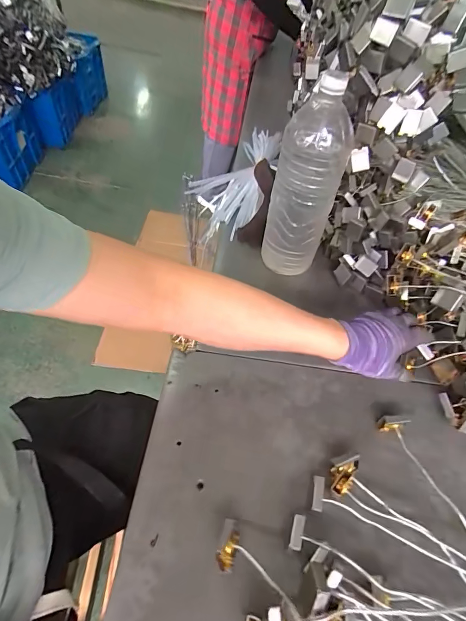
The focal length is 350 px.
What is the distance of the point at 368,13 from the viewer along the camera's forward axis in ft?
1.554

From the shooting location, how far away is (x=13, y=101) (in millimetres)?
1663

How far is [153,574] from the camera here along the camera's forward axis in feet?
1.225

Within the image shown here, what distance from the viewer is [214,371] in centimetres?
51.5

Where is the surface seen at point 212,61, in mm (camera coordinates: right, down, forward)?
(-79, -995, 1364)

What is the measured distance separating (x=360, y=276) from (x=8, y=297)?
1.648 ft

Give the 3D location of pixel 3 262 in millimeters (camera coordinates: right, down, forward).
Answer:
(-158, -33, 248)

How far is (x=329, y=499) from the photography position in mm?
415

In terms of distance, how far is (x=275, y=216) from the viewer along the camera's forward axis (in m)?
0.549

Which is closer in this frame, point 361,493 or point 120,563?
point 120,563

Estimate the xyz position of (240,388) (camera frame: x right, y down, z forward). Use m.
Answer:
(0.013, 0.112, 0.502)

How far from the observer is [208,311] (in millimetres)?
374

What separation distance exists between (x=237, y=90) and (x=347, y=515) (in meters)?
1.516

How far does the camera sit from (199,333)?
1.254 ft

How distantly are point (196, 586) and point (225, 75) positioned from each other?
157.7cm

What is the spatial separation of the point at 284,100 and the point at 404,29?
36.17 inches

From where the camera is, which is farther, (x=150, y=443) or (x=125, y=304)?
(x=150, y=443)

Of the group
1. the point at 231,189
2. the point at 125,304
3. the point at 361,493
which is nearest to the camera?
the point at 125,304

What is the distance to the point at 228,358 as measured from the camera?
534mm

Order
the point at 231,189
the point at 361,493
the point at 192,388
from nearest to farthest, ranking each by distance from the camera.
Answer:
the point at 361,493 → the point at 192,388 → the point at 231,189

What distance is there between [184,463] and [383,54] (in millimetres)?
618

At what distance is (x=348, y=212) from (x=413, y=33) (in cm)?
25.7

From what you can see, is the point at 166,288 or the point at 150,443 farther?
the point at 150,443
